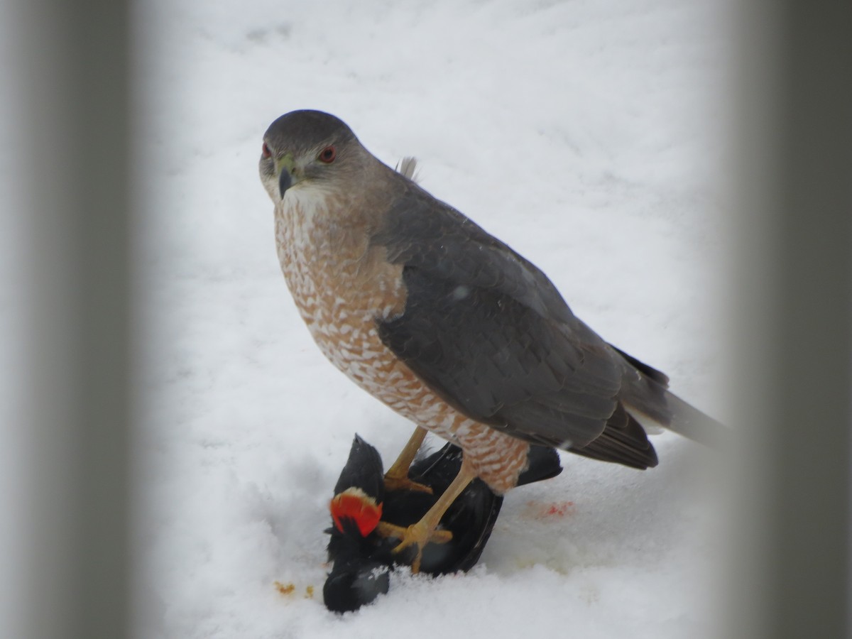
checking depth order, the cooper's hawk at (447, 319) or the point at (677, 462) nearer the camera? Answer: The cooper's hawk at (447, 319) is closer.
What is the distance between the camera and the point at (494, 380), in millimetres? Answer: Depth: 712 millimetres.
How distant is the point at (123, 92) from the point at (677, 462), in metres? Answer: Looks like 0.494 metres.
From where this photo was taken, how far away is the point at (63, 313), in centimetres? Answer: I'd estimate 46.9 centimetres.
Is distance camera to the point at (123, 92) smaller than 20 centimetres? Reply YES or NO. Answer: NO
